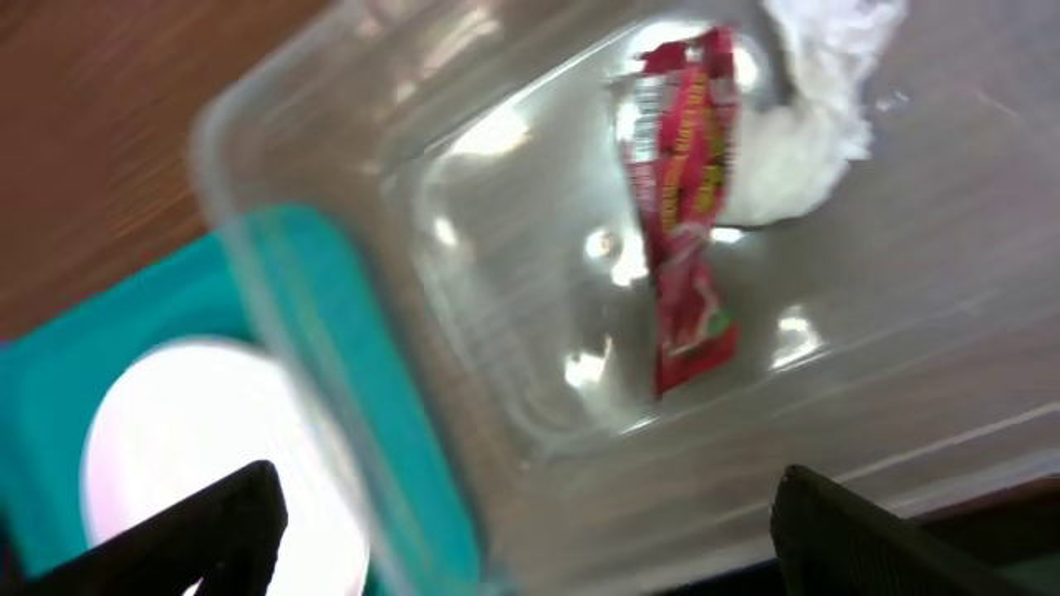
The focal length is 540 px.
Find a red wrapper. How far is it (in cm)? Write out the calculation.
Position in the image: (686, 96)
Edge pixels: (678, 385), (680, 42)
Span in pixels = √((680 - 678)² + (385 - 42)²) = 343 px
True span ≈ 13.3 cm
Depth = focal length × true span / span in pixels = 540 × 13.3 / 343 = 20.9 cm
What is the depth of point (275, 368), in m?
0.27
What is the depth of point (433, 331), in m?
0.27
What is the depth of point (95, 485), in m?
0.31
